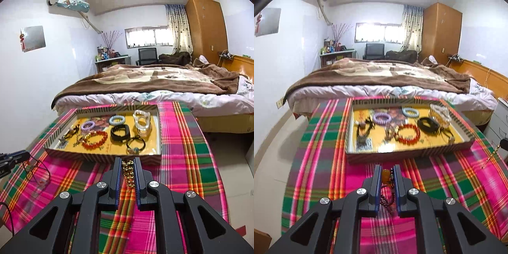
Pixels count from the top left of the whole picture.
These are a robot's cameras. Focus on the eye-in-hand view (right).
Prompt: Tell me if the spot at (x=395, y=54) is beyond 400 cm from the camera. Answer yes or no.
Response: no

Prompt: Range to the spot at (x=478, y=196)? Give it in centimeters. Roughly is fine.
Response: 16 cm

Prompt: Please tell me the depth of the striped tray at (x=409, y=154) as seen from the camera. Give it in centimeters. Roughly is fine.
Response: 23 cm

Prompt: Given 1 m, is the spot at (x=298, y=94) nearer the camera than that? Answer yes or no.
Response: yes

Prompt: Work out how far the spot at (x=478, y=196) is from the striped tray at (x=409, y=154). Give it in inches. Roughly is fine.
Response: 7 in

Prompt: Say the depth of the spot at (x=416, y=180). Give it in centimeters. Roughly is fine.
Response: 20 cm

